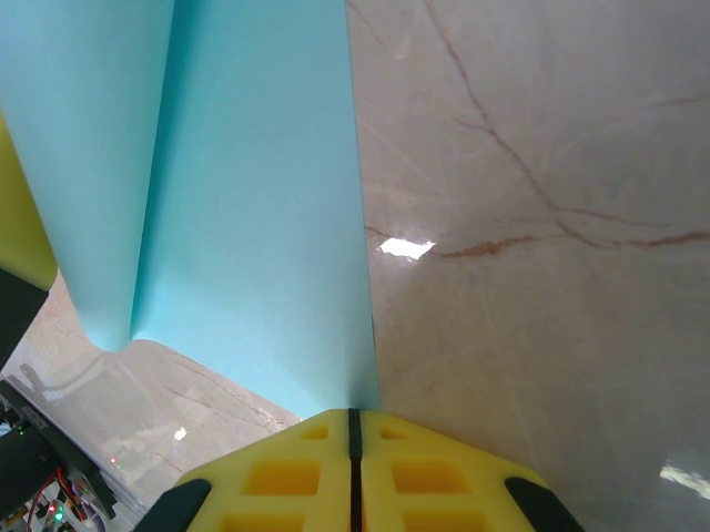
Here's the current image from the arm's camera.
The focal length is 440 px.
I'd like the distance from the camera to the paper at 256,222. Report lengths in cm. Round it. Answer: 8 cm
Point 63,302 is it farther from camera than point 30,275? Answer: yes
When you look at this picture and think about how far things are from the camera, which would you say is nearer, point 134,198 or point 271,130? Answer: point 271,130
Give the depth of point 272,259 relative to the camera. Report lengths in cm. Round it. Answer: 9 cm
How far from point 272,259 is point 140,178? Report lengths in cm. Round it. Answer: 3 cm
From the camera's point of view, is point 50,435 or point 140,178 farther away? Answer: point 50,435
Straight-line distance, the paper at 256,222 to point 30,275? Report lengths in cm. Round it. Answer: 6 cm
